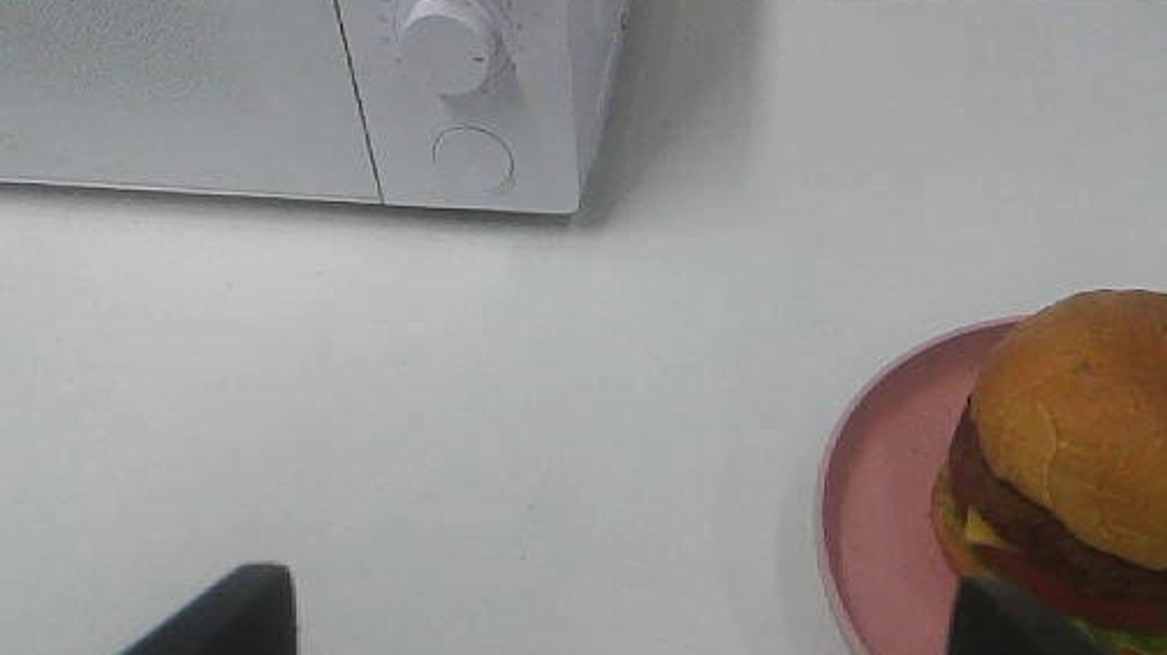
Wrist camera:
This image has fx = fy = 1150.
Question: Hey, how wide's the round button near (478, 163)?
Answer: Approx. 3.5 centimeters

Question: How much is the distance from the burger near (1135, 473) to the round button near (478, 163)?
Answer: Approx. 30.4 centimeters

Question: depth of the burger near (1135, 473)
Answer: Approx. 31.8 centimeters

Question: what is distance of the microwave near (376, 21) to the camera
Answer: Approx. 46.7 centimeters

